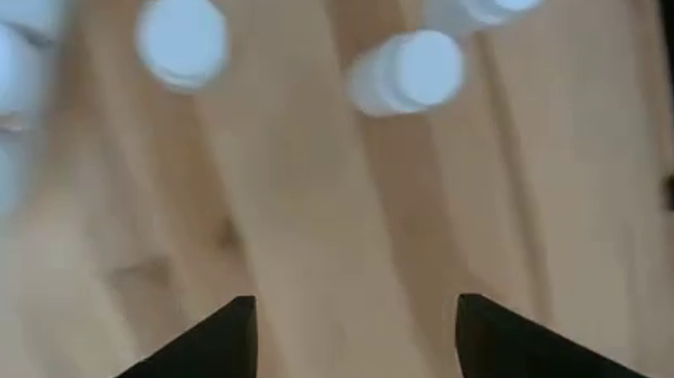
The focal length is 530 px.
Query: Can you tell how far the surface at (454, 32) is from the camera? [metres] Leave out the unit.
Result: 0.323
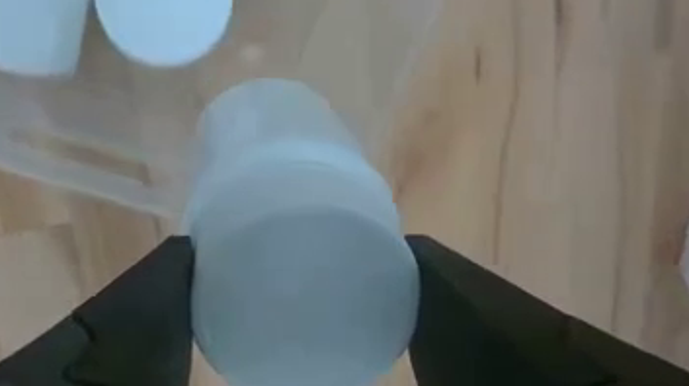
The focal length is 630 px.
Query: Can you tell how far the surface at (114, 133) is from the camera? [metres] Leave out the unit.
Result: 0.238
